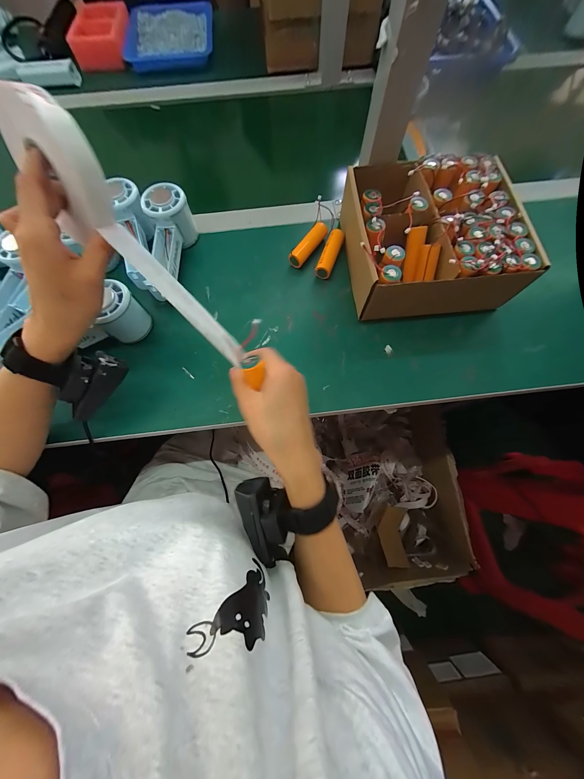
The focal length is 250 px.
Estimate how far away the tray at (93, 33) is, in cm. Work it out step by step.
Opposite edges: (98, 2), (98, 72)
True size ≈ 14.5 cm
Apparent size = 72 - 2 = 70 px
Depth = focal length · true size / apparent size = 250 · 14.5 / 70 = 51.8 cm
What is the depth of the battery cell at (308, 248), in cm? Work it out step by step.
Opposite edges: (325, 224), (291, 265)
True size ≈ 7.8 cm
Apparent size = √((325 - 291)² + (265 - 224)²) = 53 px
Depth = focal length · true size / apparent size = 250 · 7.8 / 53 = 36.8 cm
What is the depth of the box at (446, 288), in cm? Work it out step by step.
Opposite edges: (346, 256), (549, 258)
True size ≈ 26.6 cm
Apparent size = √((549 - 346)² + (258 - 256)²) = 203 px
Depth = focal length · true size / apparent size = 250 · 26.6 / 203 = 32.8 cm
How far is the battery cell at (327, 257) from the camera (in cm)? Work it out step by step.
Opposite edges: (339, 228), (319, 278)
True size ≈ 7.7 cm
Apparent size = √((339 - 319)² + (278 - 228)²) = 54 px
Depth = focal length · true size / apparent size = 250 · 7.7 / 54 = 35.6 cm
